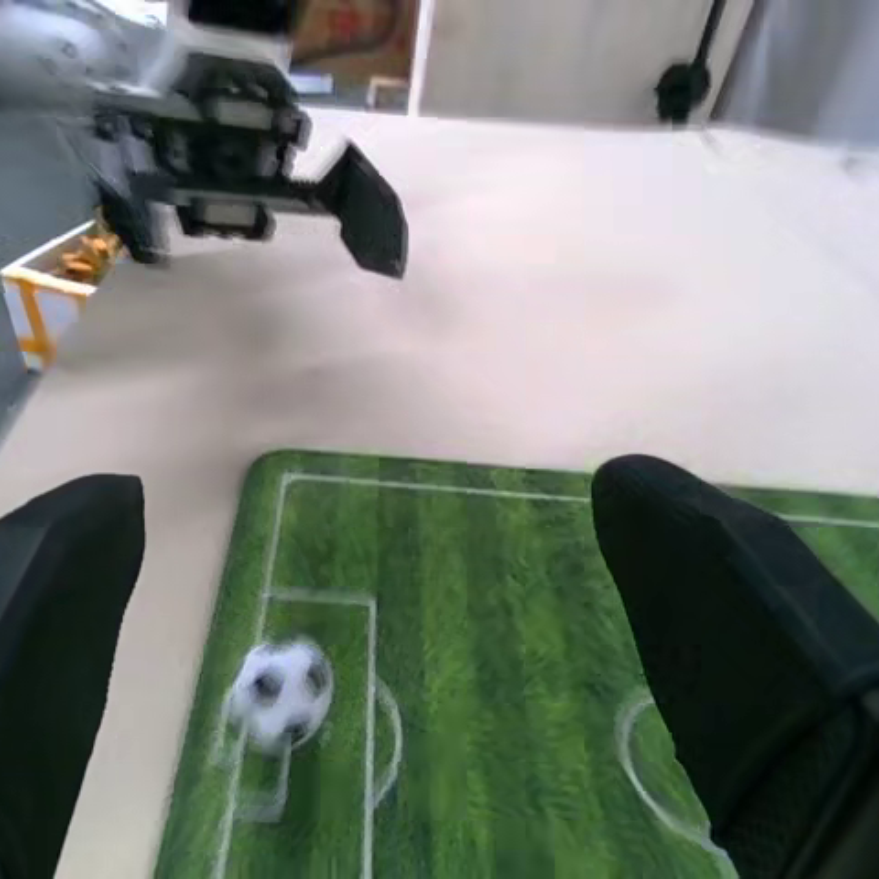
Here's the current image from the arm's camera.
> Looking at the soccer ball, how wide is it? (Unit: cm)
2.7 centimeters
> the depth at the soccer ball? (Unit: cm)
18.3 centimeters
